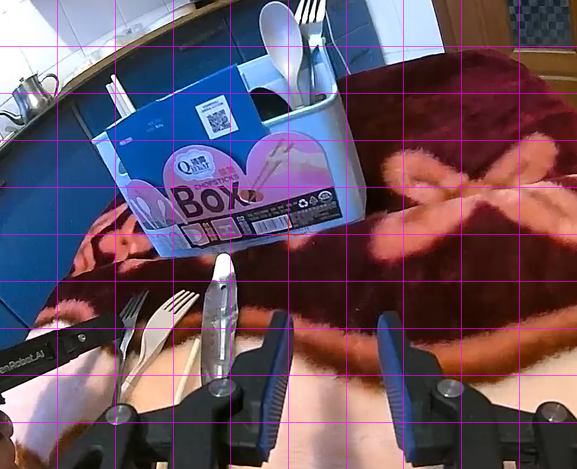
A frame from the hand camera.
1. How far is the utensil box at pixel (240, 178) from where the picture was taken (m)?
The range from the camera to the utensil box at pixel (240, 178) is 0.222 meters.
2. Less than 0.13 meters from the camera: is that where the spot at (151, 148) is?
No.
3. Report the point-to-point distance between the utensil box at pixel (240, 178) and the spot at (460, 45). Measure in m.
Taking depth into account, the utensil box at pixel (240, 178) and the spot at (460, 45) are 1.365 meters apart.
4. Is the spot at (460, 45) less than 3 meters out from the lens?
Yes.
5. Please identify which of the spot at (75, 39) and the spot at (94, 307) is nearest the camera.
Between the spot at (75, 39) and the spot at (94, 307), the lens is nearest to the spot at (94, 307).
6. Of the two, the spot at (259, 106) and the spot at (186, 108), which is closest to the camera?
Out of the spot at (259, 106) and the spot at (186, 108), closest to the camera is the spot at (186, 108).
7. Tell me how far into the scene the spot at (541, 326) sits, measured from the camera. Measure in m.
In this image, the depth of the spot at (541, 326) is roughly 0.120 meters.
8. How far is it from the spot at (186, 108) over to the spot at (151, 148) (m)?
Measured point to point, the spot at (186, 108) and the spot at (151, 148) are 0.043 meters apart.
